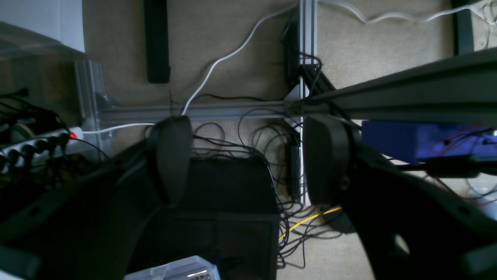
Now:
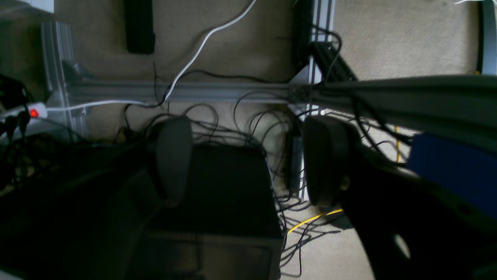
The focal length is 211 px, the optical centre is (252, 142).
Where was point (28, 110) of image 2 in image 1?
[69, 132]
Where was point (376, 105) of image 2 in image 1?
[343, 108]
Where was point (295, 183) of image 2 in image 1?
[296, 189]
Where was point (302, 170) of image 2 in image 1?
[301, 175]
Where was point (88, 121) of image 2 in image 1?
[113, 143]
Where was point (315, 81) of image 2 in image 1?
[305, 96]
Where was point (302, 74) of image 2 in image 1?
[294, 92]
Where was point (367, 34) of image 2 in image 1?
[347, 56]
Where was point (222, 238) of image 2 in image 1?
[232, 215]
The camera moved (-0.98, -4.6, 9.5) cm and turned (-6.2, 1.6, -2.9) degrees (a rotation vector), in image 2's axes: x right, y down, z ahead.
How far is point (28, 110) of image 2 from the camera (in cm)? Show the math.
Match in image 1: (69, 132)
Lens distortion: too large to triangulate
Depth: about 54.4 cm
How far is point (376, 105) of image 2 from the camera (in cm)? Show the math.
Match in image 1: (343, 108)
Lens distortion: small
With the camera's turn undone = (343, 108) rotated by (6.2, -1.6, 2.9) degrees = (340, 89)
Parallax in x = 340 - 376 = -36 px
Pixels from centre = 340 - 252 = 88 px
Depth = (focal length * move right - pixels from centre * move ahead) / parallax = (211 * (-0.98) - 88 * 9.5) / (-36) = (-206.78 - 836) / (-36) = -1042.78 / (-36) = 29.0 cm
